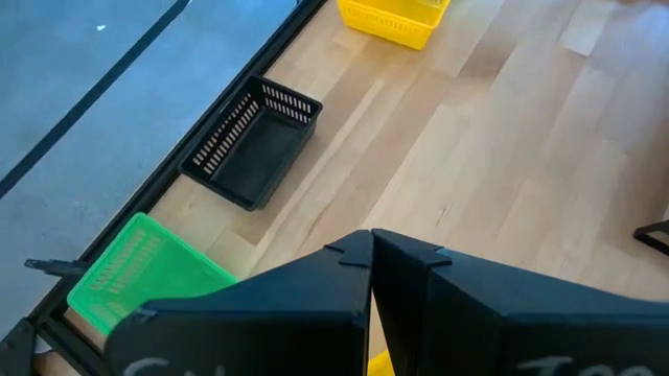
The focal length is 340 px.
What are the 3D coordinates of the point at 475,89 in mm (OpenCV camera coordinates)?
(195, -144, 476)

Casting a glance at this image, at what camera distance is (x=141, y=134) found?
4.843 ft

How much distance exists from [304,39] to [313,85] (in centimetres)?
9.0

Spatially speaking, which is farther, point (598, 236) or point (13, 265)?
point (13, 265)

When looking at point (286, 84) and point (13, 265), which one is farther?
point (13, 265)

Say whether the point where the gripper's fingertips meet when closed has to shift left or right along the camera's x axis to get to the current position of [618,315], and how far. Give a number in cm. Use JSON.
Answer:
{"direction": "right", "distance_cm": 2.1}

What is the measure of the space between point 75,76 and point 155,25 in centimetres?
45.2

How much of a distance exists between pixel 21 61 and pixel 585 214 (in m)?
2.362

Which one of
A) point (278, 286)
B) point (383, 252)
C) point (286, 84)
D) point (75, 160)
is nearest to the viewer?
point (278, 286)

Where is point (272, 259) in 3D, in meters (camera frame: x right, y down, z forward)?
(-0.078, 0.082, 0.405)

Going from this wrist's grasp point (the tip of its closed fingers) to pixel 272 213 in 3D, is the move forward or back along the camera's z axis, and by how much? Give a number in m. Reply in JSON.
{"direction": "forward", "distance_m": 0.317}

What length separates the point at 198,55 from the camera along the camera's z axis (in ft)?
5.350

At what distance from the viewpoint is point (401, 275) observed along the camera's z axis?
0.246 ft

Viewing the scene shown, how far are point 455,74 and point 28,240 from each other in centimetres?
164.4

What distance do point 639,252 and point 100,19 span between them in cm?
232.0

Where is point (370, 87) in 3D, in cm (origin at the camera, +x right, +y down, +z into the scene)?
(4.8, -15.0, 48.8)

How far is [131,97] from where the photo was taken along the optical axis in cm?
155.4

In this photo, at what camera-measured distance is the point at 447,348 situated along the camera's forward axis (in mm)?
50

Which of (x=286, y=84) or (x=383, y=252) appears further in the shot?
(x=286, y=84)

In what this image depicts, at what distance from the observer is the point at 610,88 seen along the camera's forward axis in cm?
46.2

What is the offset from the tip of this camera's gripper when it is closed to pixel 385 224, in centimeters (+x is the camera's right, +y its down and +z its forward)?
(4.8, 2.1, 30.4)

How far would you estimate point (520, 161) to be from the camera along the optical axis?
1.418ft

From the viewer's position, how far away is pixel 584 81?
0.469 meters

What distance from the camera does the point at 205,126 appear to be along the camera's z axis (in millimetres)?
422

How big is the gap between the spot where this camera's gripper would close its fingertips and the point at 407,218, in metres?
0.315

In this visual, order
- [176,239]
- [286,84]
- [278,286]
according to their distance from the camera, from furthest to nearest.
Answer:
[286,84] → [176,239] → [278,286]

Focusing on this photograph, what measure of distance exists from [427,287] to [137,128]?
1.711 m
